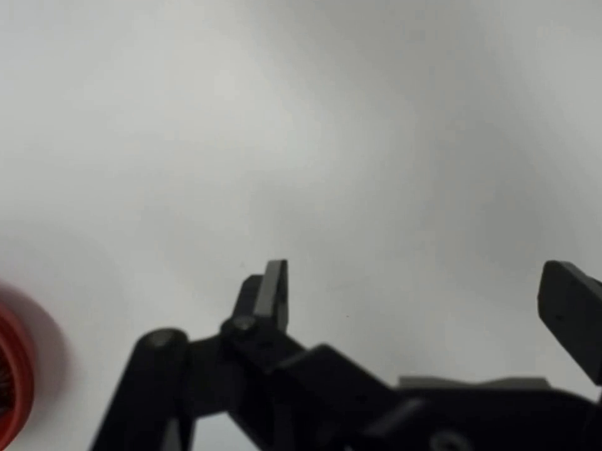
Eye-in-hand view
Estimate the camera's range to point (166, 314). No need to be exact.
42 cm
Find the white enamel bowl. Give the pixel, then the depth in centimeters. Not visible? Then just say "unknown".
unknown
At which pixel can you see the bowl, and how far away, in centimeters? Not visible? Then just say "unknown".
(21, 357), 39 cm
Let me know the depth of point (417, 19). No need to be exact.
35 cm
